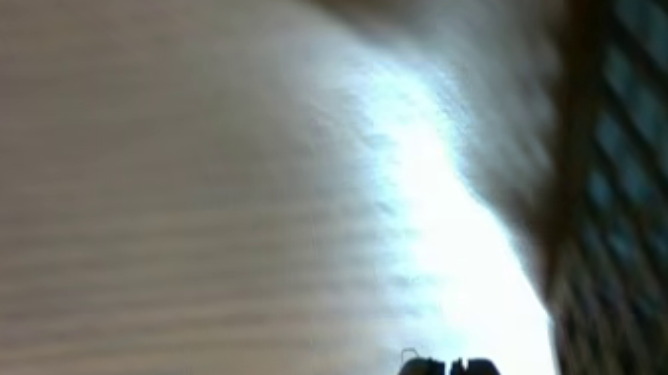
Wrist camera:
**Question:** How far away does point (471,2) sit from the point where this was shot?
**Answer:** Maybe 12.4cm.

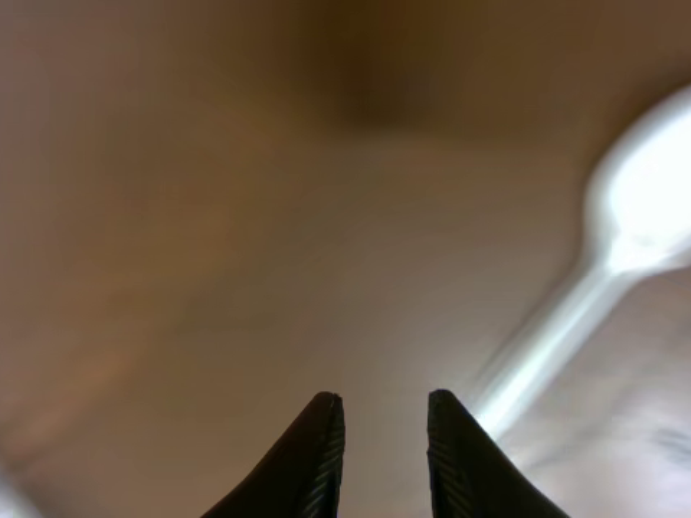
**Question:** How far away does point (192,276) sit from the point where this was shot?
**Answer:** Maybe 23.2cm.

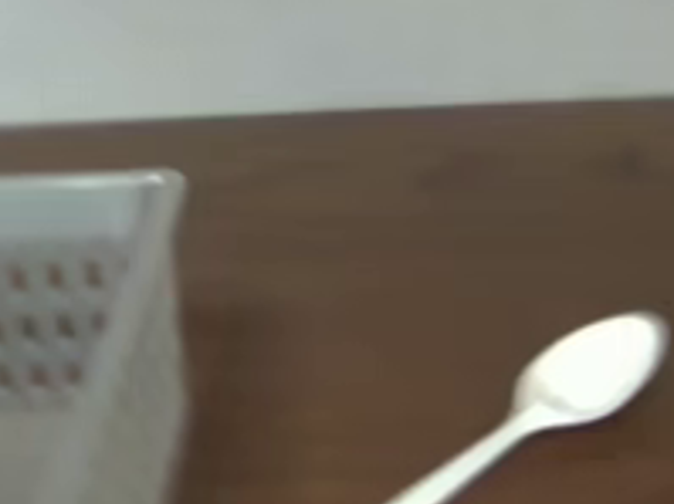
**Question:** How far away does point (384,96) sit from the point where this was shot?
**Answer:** Maybe 62.1cm.

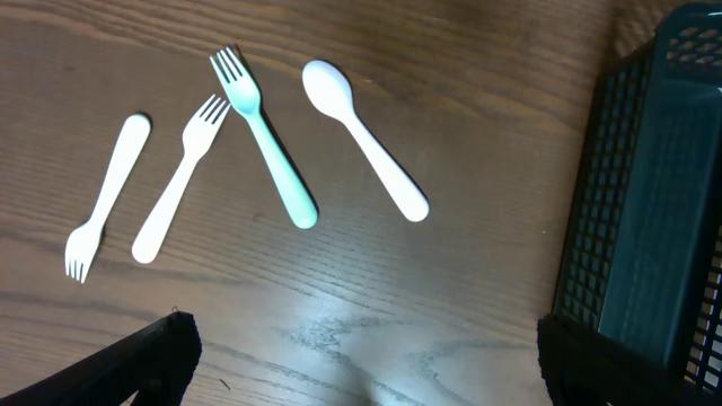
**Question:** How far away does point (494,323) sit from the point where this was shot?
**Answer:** Maybe 31.5cm.

